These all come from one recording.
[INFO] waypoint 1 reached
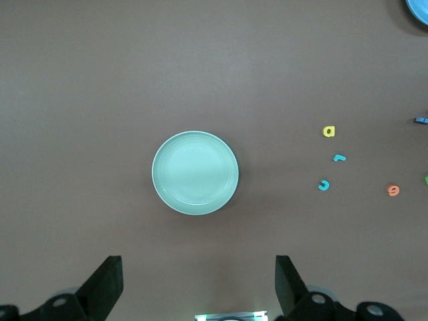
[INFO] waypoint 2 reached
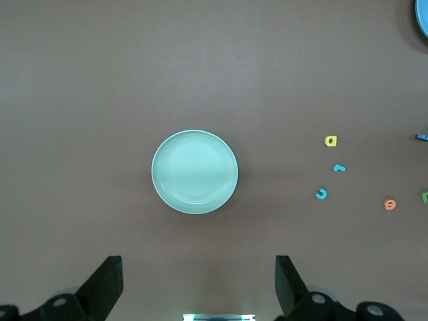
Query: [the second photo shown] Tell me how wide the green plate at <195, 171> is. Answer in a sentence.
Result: For the green plate at <195, 171>, the width is 19.9 cm.
